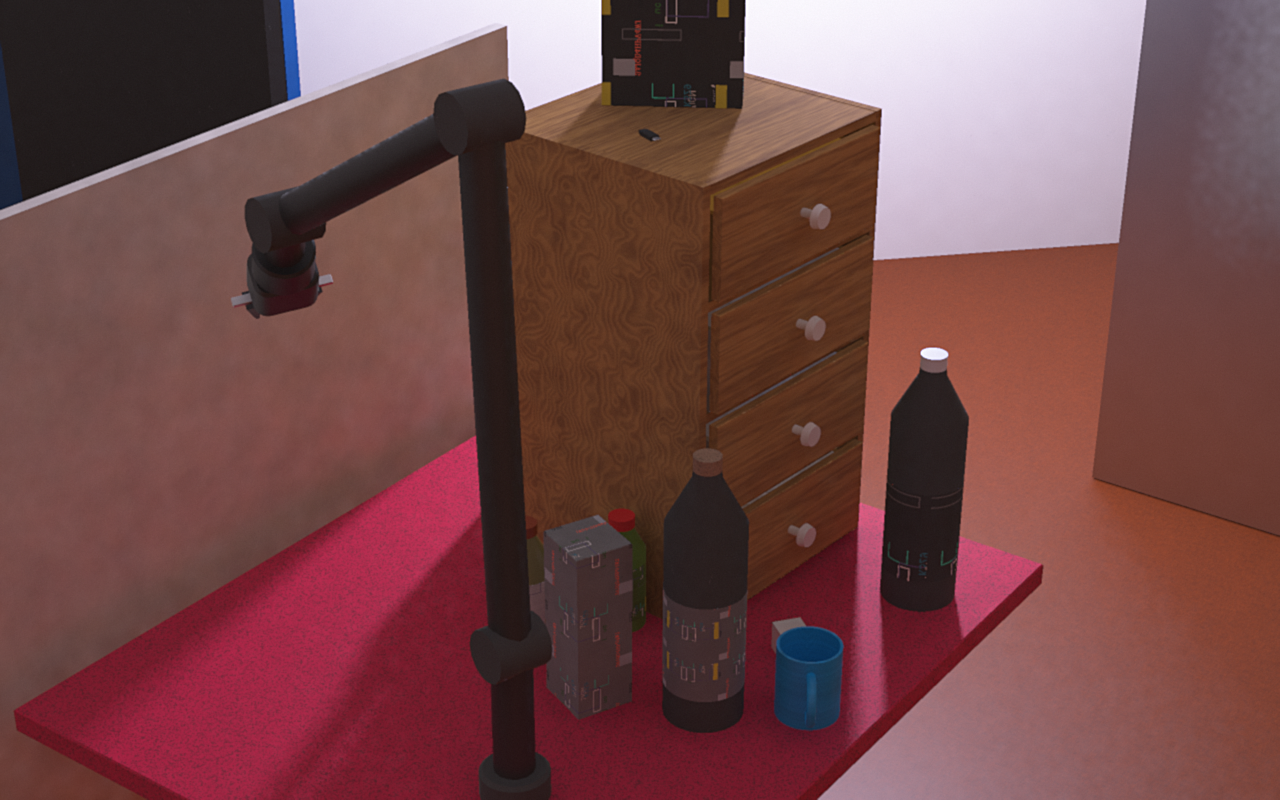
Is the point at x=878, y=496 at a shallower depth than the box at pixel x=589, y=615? No
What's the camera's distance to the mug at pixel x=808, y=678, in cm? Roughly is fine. 221
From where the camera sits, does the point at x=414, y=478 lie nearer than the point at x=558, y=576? No
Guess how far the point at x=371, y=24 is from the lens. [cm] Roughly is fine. 477
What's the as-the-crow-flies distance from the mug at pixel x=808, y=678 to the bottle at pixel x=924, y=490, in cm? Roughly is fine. 30
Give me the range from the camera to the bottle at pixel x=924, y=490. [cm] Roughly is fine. 239
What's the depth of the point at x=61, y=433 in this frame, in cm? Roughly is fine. 231
